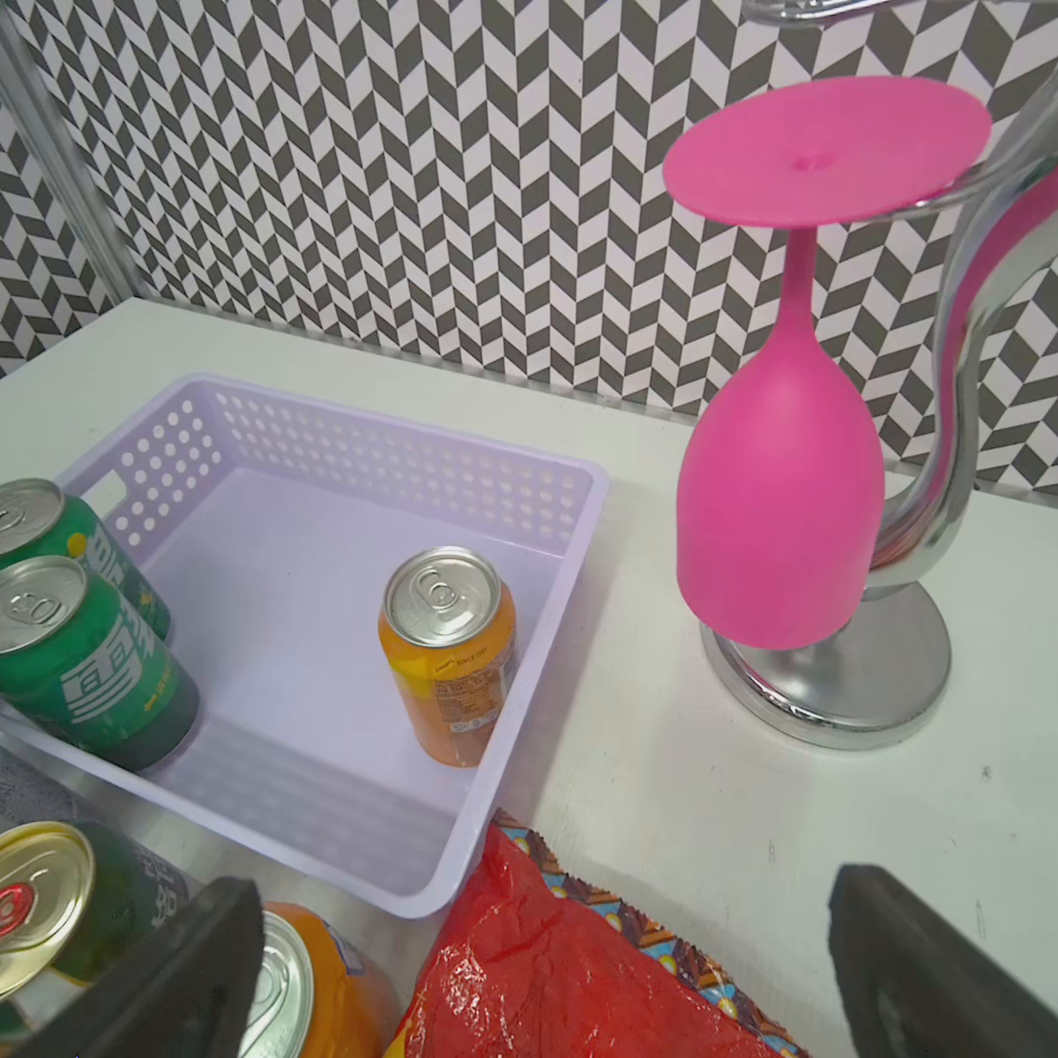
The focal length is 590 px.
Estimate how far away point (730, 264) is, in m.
0.438
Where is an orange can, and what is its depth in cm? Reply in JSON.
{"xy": [446, 649], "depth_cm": 26.4}
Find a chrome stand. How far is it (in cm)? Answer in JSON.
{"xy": [828, 678], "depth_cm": 34.2}
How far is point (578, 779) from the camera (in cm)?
32.9
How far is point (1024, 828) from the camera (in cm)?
30.9
